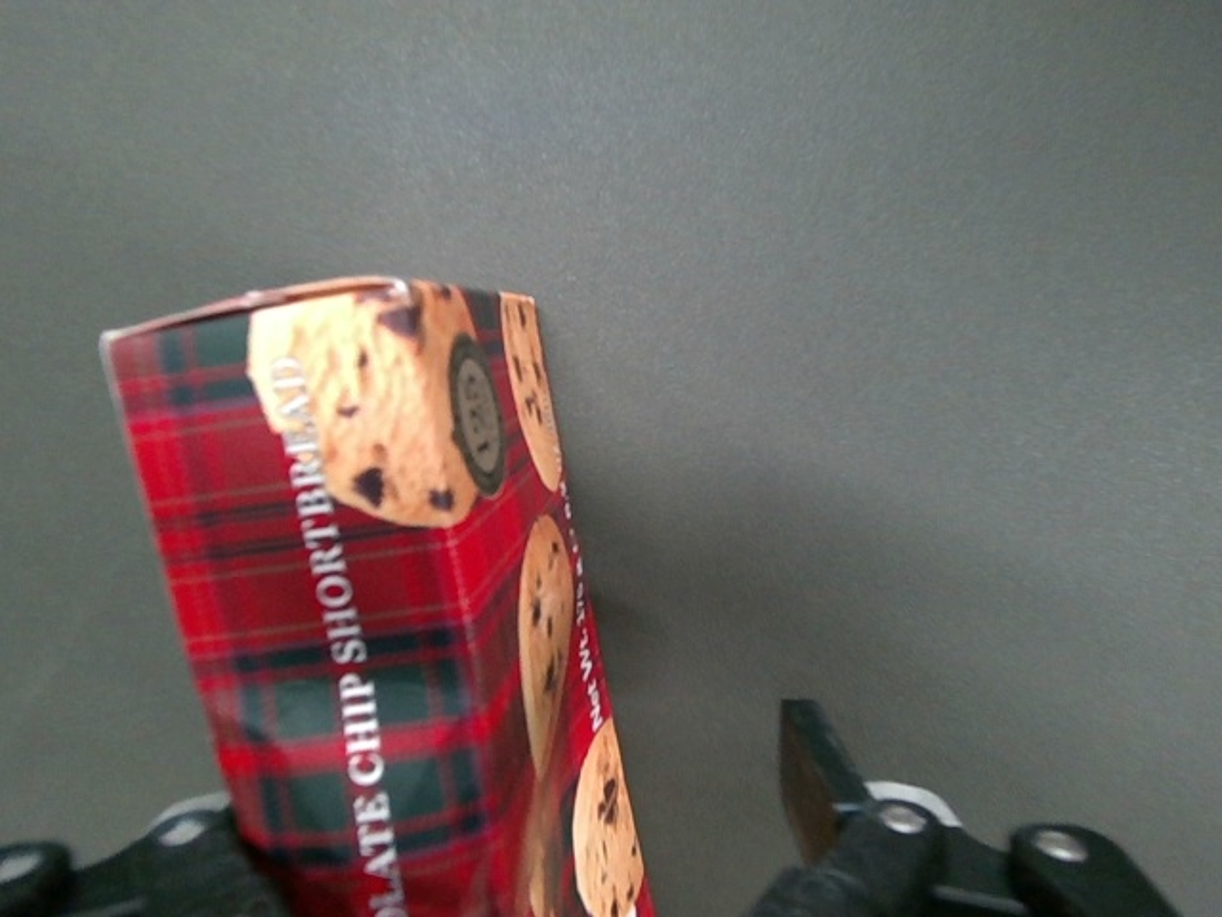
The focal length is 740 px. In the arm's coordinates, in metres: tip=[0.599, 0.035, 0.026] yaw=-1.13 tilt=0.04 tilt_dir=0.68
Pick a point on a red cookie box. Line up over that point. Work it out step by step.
Red cookie box: pixel (394, 612)
Spot straight below the gripper: (561, 705)
Gap right in the picture ≈ -0.015 m
Gap up in the picture ≈ 0.043 m
Picture right, in the arm's axes = (cos(yaw), sin(yaw)) = (cos(-1.13), sin(-1.13)) = (0.427, -0.904)
Picture up, in the arm's axes = (-sin(yaw), cos(yaw)) = (0.904, 0.427)
Move = gap right × picture right + gap up × picture up = -0.015 × (0.427, -0.904) + 0.043 × (0.904, 0.427) = (0.032, 0.032) m
New position = tip + move = (0.599, 0.035) + (0.032, 0.032) = (0.631, 0.067) m
Length of the move = √(0.032² + 0.032²) = 0.045 m
Lined up to begin with (within 0.02 m)? 0.045 ≥ 0.02, so no
